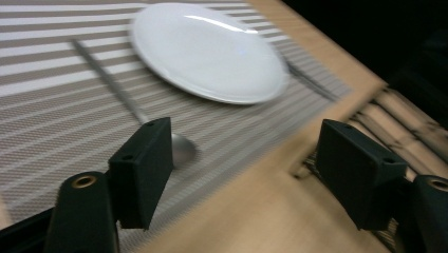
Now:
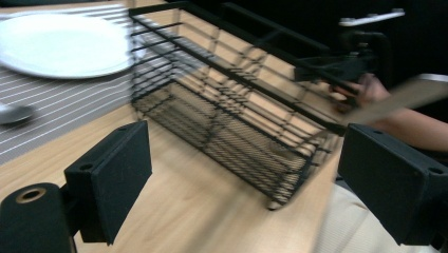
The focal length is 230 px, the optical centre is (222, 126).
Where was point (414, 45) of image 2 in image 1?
out of view
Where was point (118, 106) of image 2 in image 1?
[271, 151]
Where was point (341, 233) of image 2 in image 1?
out of view
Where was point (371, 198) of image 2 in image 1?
on the gripper
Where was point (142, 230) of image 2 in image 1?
out of view
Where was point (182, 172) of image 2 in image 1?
out of view
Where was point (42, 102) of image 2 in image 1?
[193, 130]
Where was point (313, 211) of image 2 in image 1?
out of view
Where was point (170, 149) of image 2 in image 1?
[340, 231]
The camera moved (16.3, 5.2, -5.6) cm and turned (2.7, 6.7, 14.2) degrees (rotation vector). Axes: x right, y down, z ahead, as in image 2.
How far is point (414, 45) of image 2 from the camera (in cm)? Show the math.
Match in image 1: out of view, so can't triangulate
Depth ≈ 96.0 cm
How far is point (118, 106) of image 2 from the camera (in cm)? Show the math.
Match in image 1: (271, 151)
Lens distortion: small
With the camera's turn undone = (271, 151) rotated by (-2.7, -6.7, -14.2) degrees = (250, 152)
Shift in x = 250 - 118 = 132 px
Pixels from centre = 250 - 222 = 28 px
Depth = (focal length * move right - pixels from centre * move ahead) / shift = (230 * 16.3 - 28 * (-5.6)) / 132 = (3749 - (-156.8)) / 132 = 3905.8 / 132 = 29.6 cm
